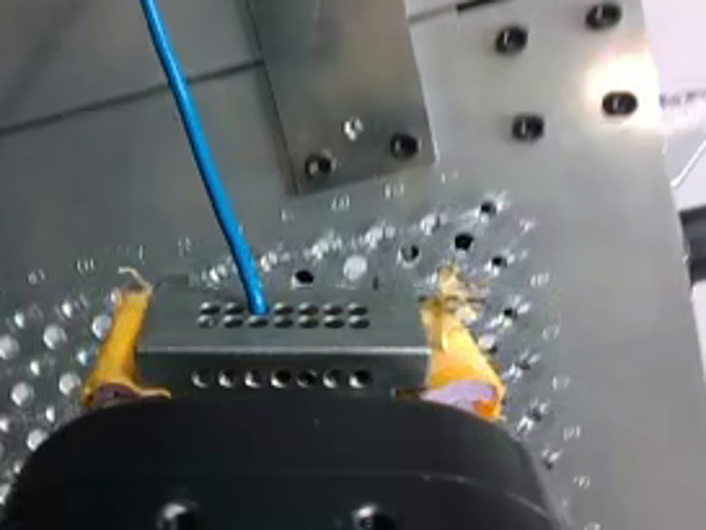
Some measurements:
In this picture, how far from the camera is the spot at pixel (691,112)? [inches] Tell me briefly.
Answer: The z-distance from the camera to the spot at pixel (691,112) is 12.5 inches.
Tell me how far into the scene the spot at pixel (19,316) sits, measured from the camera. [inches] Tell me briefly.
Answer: The camera sees the spot at pixel (19,316) at a depth of 11.8 inches.
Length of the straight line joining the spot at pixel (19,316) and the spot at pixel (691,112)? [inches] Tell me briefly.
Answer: The distance from the spot at pixel (19,316) to the spot at pixel (691,112) is 10.8 inches.
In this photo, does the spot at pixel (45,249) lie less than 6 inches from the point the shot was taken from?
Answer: Nope
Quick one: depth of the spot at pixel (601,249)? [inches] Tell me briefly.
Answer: In this image, the depth of the spot at pixel (601,249) is roughly 12.0 inches.
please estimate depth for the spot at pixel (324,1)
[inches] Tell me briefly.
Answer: From the viewpoint of this photo, the spot at pixel (324,1) is 11.4 inches away.
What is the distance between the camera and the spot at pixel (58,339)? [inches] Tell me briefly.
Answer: From the viewpoint of this photo, the spot at pixel (58,339) is 11.8 inches away.
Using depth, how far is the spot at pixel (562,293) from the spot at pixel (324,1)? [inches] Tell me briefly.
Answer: The distance from the spot at pixel (562,293) to the spot at pixel (324,1) is 5.6 inches.
